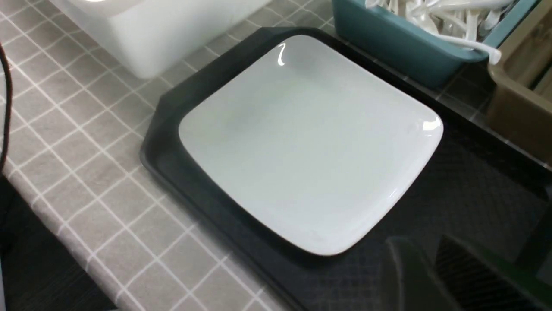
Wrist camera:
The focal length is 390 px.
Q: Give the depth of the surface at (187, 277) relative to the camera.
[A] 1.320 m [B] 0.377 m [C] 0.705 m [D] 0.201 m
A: [B]
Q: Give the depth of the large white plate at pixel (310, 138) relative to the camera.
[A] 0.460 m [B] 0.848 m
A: [A]
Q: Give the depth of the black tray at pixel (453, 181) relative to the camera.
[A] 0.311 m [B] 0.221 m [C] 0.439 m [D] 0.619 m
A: [C]
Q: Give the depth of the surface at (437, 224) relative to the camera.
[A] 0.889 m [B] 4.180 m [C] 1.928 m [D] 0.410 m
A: [D]
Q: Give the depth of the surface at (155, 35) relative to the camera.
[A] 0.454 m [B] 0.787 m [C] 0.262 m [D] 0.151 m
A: [A]
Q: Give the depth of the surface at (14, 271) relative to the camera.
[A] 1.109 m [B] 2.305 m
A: [A]
